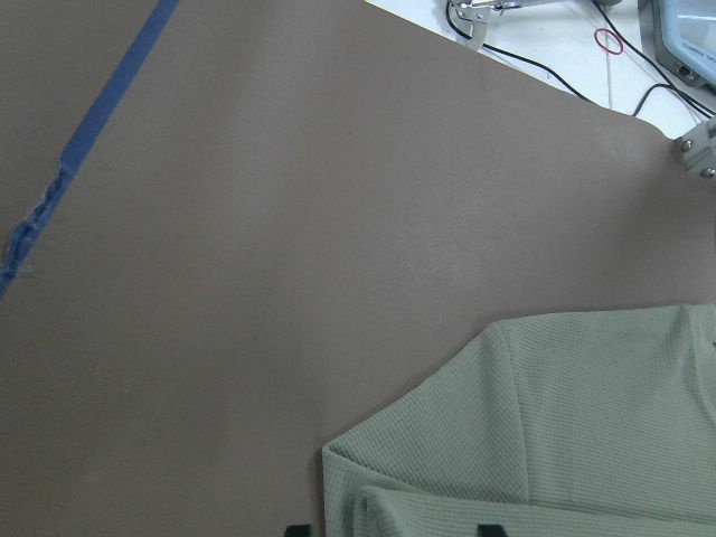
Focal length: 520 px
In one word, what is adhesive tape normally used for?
Sticking

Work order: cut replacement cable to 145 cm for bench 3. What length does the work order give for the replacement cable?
The replacement cable should be cut to 145 cm.

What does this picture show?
A partly folded, ribbed grey-green cloth lies on a brown surface marked with a strip of blue tape, with cables and equipment beyond the far edge.

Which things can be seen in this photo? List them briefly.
Folded cloth, blue tape, brown surface, black cables, red loop, metal hardware

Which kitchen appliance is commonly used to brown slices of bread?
A toaster

I'd like the distance from the camera to point (592, 258). No need to be exact.
approximately 0.32 m

What distance is the cloth located at (561, 436) from the camera at? No need to be exact.
approximately 0.26 m

is point (120, 402) closer than 0.3 m to the camera
Answer yes or no.
yes

